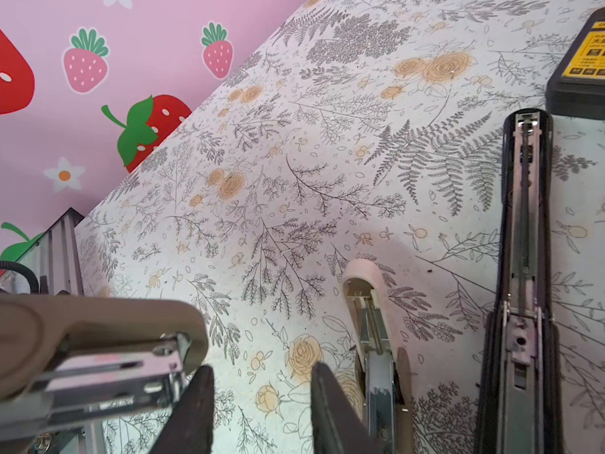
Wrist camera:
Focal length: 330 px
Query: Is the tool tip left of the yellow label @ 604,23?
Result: Yes
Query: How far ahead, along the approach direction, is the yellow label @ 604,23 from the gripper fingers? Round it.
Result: Around 21 centimeters
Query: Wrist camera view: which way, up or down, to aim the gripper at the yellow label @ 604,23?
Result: Up
